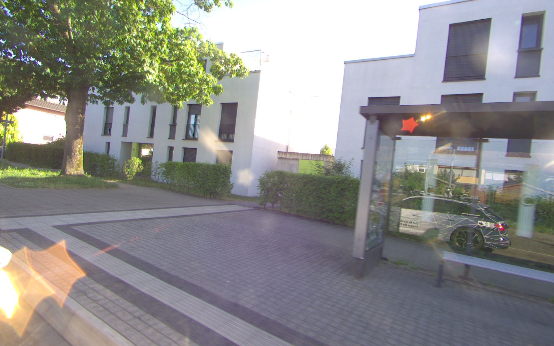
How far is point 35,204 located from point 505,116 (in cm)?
901

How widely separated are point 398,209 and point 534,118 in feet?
15.0

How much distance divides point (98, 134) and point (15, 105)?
6.40 m

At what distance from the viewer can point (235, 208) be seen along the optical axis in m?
9.48

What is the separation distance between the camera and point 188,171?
12.3 metres

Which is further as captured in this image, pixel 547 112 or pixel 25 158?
pixel 25 158

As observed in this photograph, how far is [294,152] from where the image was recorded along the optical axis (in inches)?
689

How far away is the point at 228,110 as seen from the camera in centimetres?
1776

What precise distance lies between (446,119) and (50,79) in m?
13.3

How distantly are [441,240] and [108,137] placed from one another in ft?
83.6

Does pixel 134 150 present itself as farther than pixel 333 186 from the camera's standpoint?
Yes

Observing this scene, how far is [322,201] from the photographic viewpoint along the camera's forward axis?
882 centimetres

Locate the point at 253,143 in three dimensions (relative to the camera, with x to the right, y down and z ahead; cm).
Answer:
(-146, -206, 1654)

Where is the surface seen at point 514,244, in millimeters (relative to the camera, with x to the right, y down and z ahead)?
(5178, 1351, 6249)

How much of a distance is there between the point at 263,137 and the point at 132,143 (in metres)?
11.5

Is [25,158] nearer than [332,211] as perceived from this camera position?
No

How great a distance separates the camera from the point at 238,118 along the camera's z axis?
1708cm

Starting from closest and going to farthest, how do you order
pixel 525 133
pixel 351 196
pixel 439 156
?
pixel 525 133 < pixel 351 196 < pixel 439 156

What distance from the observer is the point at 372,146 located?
3.88 meters

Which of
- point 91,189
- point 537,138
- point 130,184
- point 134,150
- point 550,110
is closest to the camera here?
point 550,110

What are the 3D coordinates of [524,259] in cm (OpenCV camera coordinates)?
(581, 177, 671)

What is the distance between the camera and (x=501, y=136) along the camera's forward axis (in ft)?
13.5

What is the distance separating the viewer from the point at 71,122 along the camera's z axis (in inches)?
490
